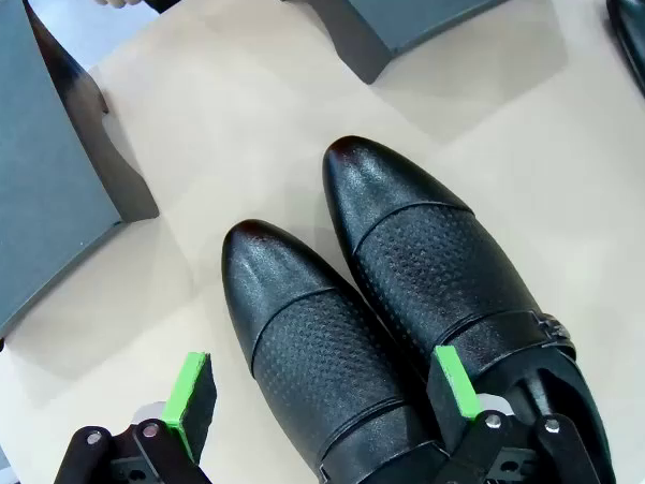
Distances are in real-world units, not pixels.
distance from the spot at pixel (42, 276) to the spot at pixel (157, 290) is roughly 8.6 cm
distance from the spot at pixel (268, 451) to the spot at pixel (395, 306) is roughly 14.1 cm
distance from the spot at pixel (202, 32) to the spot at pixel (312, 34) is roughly 10.0 cm
